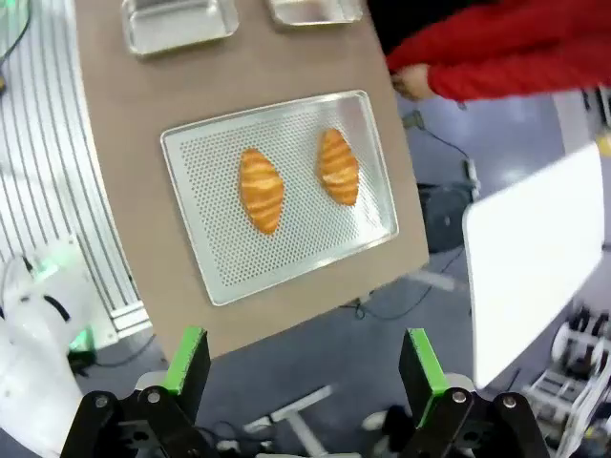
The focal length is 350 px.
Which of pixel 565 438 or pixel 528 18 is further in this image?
pixel 565 438

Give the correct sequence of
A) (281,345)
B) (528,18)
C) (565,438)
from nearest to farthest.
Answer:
1. (528,18)
2. (281,345)
3. (565,438)

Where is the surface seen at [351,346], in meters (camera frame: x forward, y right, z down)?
(1.792, 0.245, 0.599)

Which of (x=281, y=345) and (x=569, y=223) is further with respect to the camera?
(x=281, y=345)

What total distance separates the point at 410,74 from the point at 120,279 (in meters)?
0.796

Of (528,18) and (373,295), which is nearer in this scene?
(528,18)

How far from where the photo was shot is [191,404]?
10.3cm

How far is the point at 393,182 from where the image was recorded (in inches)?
27.96

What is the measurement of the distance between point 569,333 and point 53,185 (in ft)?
14.278

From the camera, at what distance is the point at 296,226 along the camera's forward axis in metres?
0.630

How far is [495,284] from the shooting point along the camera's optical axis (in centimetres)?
89.8

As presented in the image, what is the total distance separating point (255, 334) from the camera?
2.036ft

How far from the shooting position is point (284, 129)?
23.78 inches

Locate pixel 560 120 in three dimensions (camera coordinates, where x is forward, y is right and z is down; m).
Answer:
(2.635, 2.523, -1.141)

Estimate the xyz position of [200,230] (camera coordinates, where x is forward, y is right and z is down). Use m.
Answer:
(0.560, -0.178, -0.009)

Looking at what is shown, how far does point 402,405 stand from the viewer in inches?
79.39

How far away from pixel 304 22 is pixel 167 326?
0.625m

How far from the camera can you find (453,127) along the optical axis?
76.76 inches

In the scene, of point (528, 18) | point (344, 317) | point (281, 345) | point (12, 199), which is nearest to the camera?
point (528, 18)

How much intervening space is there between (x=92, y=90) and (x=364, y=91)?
1.699ft

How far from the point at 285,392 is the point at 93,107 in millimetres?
1598

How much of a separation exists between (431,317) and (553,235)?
1.096 metres

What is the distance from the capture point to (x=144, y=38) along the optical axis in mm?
480
